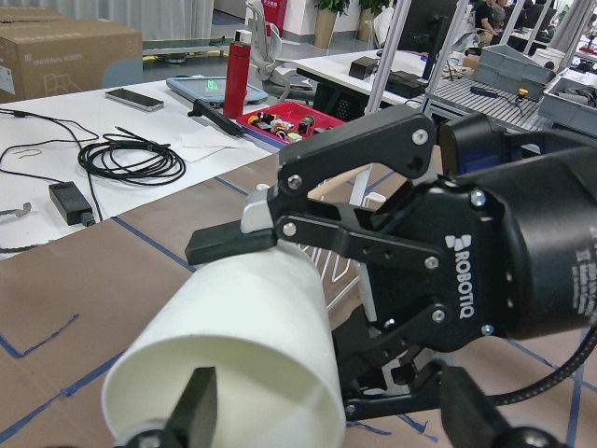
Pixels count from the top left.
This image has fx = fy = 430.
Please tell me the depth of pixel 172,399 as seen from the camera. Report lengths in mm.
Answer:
153 mm.
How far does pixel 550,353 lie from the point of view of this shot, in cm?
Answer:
66.0 cm.
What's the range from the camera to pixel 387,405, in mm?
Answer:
203 mm.
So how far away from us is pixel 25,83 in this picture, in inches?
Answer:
96.5 in.
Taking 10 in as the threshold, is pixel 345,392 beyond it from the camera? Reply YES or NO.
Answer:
NO.
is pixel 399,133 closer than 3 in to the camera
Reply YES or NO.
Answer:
NO.
